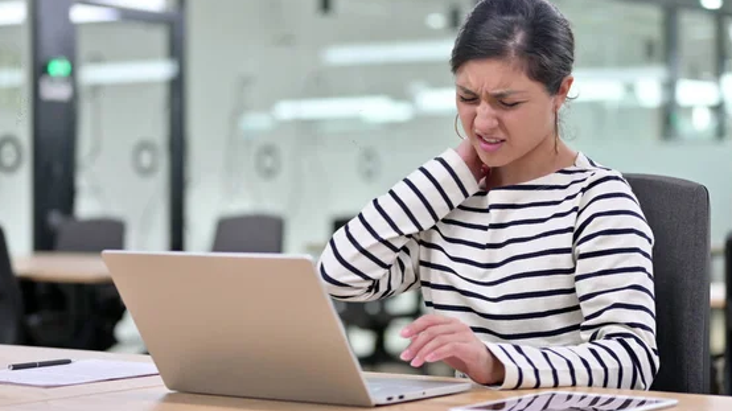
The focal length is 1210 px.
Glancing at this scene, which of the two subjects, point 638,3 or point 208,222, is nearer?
point 638,3

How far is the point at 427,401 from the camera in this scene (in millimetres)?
1466

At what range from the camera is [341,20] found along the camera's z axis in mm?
6698

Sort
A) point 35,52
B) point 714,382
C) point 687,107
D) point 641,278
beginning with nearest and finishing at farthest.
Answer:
point 641,278
point 714,382
point 687,107
point 35,52

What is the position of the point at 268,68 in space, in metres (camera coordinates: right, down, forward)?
(-0.55, -0.78, 6.88)

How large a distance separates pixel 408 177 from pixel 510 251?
0.80 feet

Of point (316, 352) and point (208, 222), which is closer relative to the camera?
point (316, 352)

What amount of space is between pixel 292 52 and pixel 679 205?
5.18 metres

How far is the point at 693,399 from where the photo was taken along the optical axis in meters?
1.45

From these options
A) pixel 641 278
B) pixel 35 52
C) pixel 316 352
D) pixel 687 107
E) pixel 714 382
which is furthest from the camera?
pixel 35 52

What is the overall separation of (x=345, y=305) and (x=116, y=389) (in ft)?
13.8

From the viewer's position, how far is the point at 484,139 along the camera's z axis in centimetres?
185

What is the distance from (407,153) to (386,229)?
14.7 ft

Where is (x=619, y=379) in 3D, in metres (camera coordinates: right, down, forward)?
(0.34, 0.23, 1.62)

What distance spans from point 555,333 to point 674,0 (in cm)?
379

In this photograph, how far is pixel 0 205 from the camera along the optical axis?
21.5 feet

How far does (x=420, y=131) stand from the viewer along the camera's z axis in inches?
249

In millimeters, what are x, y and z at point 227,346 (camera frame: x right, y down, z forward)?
(-170, 174, 1484)

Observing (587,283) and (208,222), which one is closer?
(587,283)

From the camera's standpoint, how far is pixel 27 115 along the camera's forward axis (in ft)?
21.4

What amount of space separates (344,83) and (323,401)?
5293mm

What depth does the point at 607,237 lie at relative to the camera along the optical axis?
5.74 feet

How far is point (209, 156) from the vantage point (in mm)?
7065
